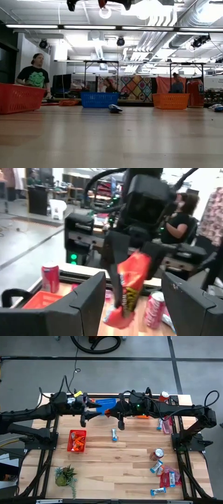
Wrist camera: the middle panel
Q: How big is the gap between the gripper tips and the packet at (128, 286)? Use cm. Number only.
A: 2.0
